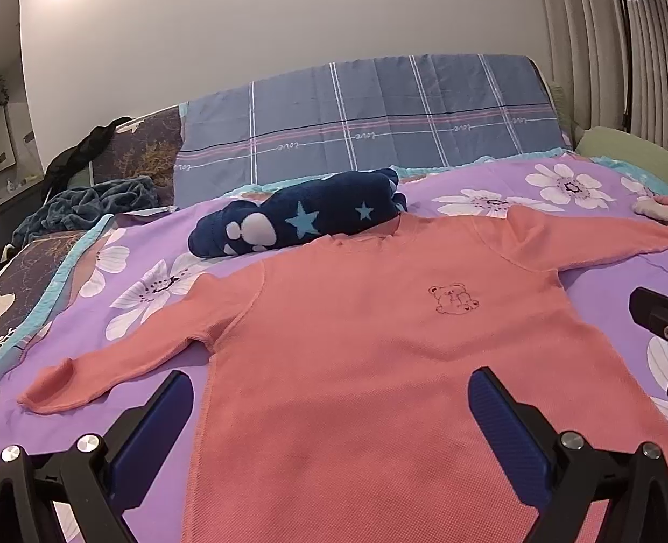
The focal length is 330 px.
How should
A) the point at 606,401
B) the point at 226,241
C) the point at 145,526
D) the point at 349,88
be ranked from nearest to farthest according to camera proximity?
the point at 145,526 < the point at 606,401 < the point at 226,241 < the point at 349,88

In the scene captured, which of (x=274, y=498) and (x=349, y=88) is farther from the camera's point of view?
(x=349, y=88)

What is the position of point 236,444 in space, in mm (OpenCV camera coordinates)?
(-74, 130, 219)

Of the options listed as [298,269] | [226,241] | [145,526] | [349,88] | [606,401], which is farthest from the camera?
[349,88]

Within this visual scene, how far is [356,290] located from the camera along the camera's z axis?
0.369 meters

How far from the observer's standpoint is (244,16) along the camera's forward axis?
1.033 m

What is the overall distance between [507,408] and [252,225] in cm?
48.3

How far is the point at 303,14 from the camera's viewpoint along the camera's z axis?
1051 millimetres

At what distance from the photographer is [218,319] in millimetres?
342

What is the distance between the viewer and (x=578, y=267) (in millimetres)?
322

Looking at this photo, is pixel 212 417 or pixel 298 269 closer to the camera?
pixel 212 417

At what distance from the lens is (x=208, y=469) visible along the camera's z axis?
200 millimetres

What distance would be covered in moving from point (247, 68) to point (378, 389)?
4.342ft

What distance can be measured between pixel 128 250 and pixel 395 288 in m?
0.599

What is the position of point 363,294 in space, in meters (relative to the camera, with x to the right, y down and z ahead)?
(0.032, 0.025, 0.363)

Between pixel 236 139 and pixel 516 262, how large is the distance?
0.966 m

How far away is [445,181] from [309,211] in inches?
15.35

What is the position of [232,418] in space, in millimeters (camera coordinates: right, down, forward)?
(-82, 118, 239)

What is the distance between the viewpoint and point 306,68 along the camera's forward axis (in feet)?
3.506

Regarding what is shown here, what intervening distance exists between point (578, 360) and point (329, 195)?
15.26 inches

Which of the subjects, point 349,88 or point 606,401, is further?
point 349,88

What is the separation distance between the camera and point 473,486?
0.539 ft

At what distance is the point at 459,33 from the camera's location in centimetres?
111.1
